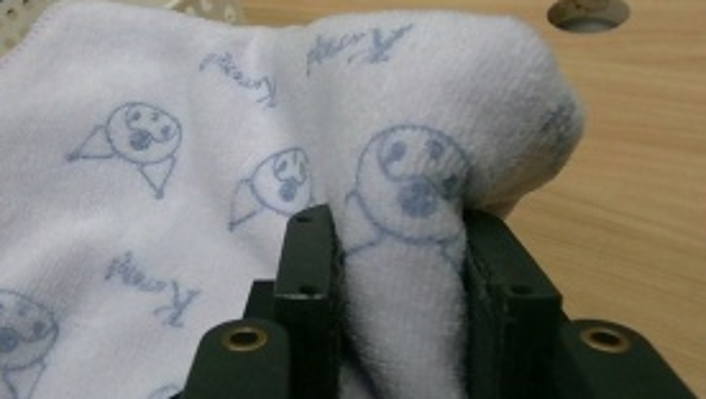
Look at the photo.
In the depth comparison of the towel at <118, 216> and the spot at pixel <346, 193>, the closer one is the spot at pixel <346, 193>.
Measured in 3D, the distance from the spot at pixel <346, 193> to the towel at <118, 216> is six centimetres.
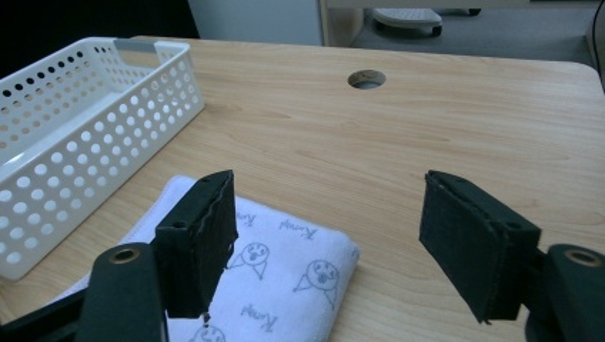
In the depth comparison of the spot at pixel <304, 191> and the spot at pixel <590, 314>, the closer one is the spot at pixel <590, 314>.
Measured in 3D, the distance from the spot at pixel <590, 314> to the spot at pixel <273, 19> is one hundred sixty centimetres.
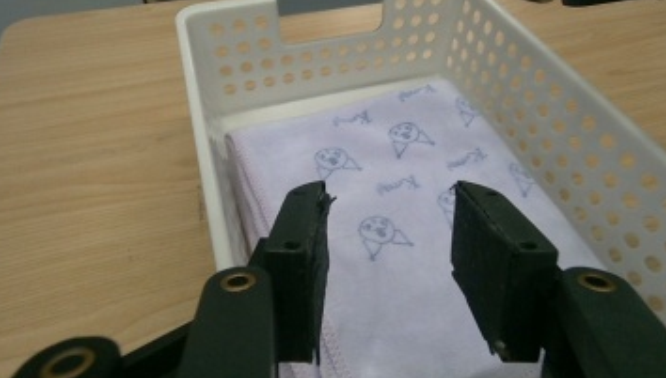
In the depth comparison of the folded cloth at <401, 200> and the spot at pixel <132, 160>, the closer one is the folded cloth at <401, 200>.
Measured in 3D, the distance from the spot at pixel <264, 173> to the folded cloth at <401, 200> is eight centimetres.
